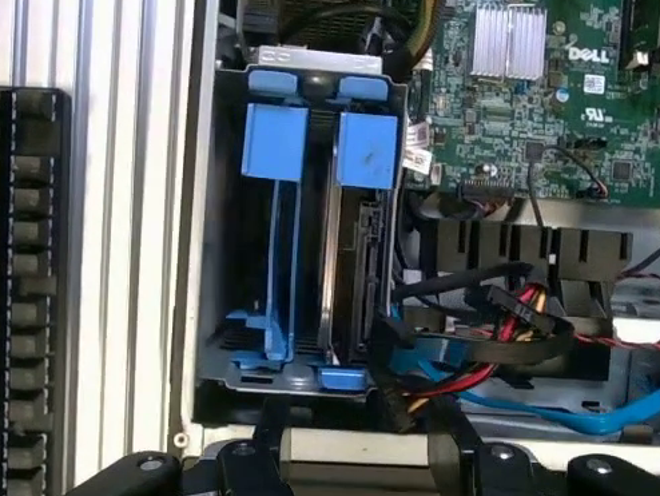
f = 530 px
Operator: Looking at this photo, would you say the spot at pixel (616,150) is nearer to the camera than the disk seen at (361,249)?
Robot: No.
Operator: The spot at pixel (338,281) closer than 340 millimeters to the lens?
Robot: Yes.
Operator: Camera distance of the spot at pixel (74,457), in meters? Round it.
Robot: That's 0.34 meters.
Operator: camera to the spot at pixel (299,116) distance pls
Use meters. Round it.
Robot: Its depth is about 0.19 meters.
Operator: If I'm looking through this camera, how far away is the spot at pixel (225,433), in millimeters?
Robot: The spot at pixel (225,433) sits about 181 millimeters away.
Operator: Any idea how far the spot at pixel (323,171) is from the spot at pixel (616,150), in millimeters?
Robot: Roughly 220 millimeters.
